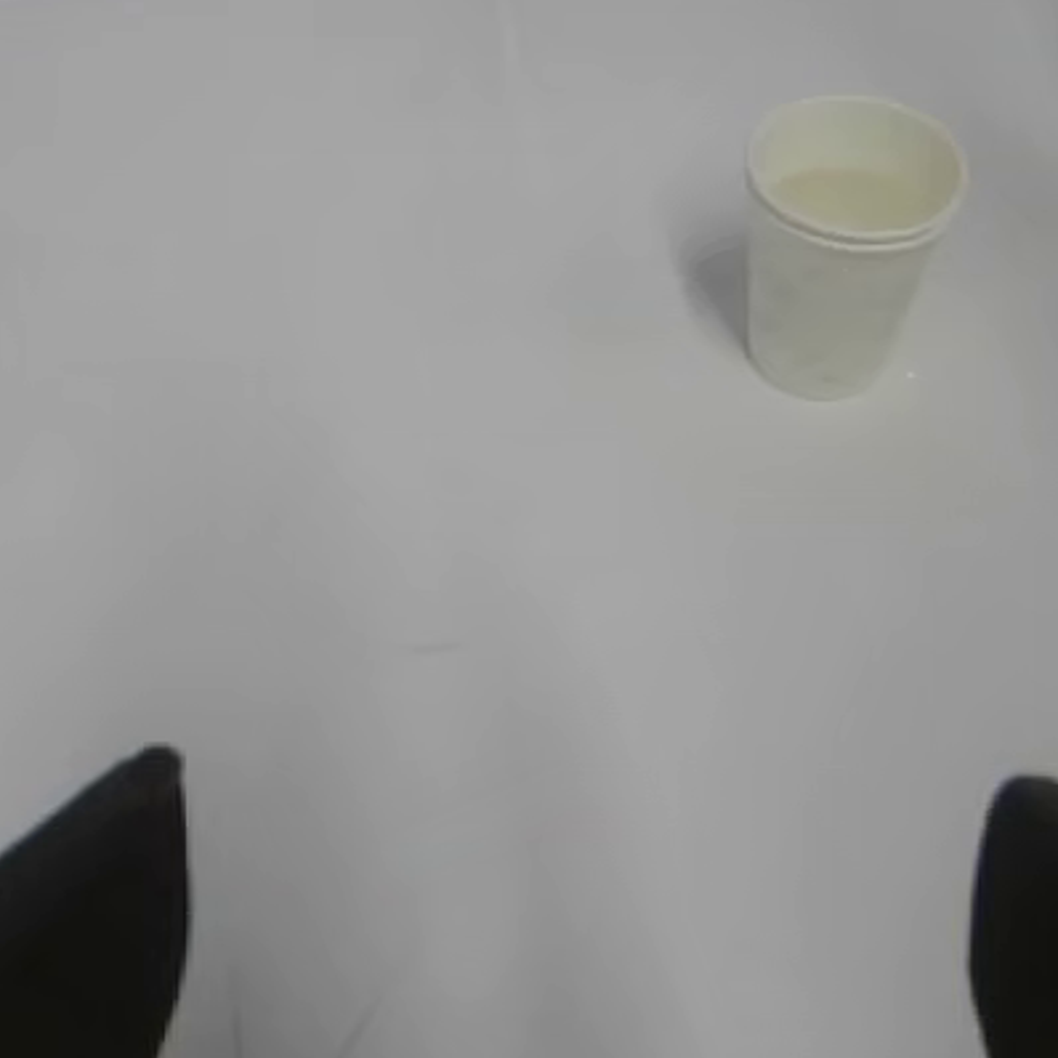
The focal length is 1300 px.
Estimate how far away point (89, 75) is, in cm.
61.0
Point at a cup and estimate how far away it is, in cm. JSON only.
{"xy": [854, 182], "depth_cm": 44.0}
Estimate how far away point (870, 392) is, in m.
0.48
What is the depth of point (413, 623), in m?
0.41
